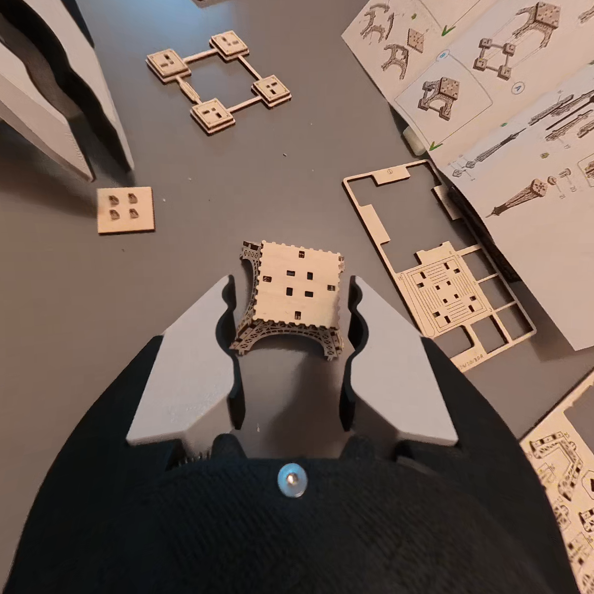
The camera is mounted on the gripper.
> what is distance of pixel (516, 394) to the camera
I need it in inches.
7.1 inches
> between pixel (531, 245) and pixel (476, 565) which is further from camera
pixel (531, 245)
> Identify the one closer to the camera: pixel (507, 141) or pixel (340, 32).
pixel (507, 141)
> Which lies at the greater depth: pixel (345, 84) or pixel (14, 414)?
pixel (345, 84)
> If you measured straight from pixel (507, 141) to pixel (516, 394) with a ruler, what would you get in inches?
7.3 inches
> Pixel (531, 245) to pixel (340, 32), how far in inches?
10.8 inches
